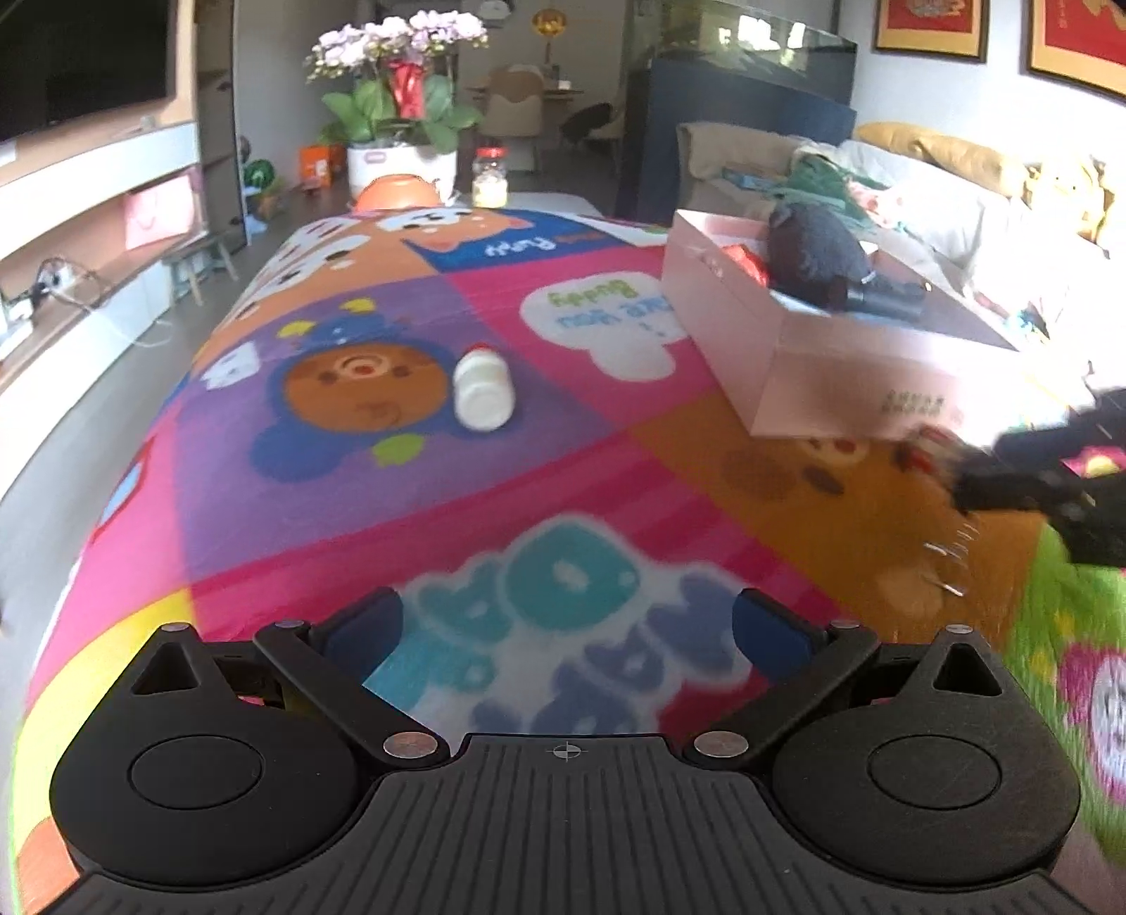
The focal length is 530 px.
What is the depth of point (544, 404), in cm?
26.1
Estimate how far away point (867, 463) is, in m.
0.24
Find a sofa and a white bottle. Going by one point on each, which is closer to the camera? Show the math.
Sofa: pixel (968, 189), depth ≈ 107.4 cm
White bottle: pixel (483, 389), depth ≈ 22.7 cm
Depths: 22.7 < 107.4
Answer: white bottle
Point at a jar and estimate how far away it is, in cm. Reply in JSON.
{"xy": [490, 177], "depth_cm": 107.1}
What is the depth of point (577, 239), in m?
0.44
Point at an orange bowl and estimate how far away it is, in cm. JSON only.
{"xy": [395, 192], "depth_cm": 75.3}
